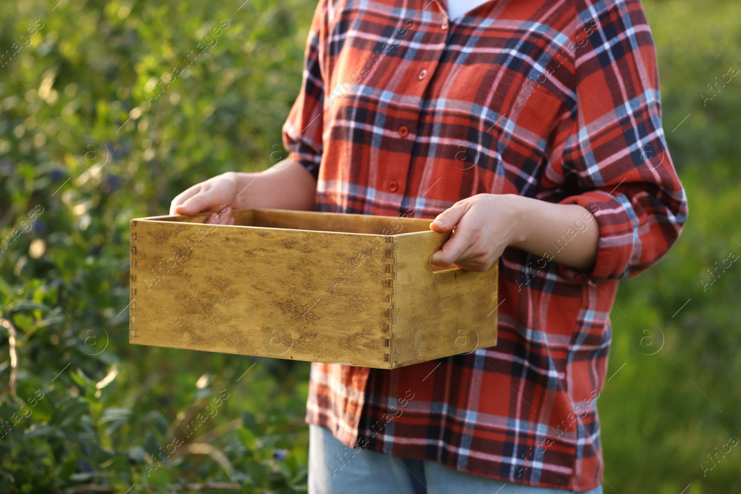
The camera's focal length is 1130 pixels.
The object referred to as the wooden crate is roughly 0.40 metres long.
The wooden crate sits 1.21 metres from the camera.
